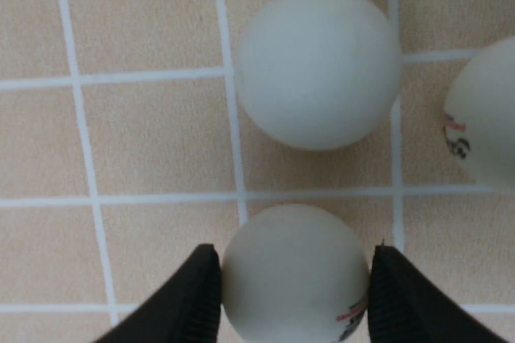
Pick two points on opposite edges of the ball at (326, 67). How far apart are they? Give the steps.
Actual size ≈ 3.8 cm
Edge pixels: (234, 67), (401, 67)
Size in pixels = 401 − 234 = 167 px
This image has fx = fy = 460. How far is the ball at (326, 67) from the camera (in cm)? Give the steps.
Distance from the camera = focal length × actual size / size in pixels = 460 × 3.8 / 167 = 10.5 cm
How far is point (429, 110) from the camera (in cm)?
13.0
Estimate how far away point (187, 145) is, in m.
0.139
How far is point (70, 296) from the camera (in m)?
0.155
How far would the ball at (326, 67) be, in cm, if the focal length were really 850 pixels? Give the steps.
Distance from the camera = focal length × actual size / size in pixels = 850 × 3.8 / 167 = 19.3 cm
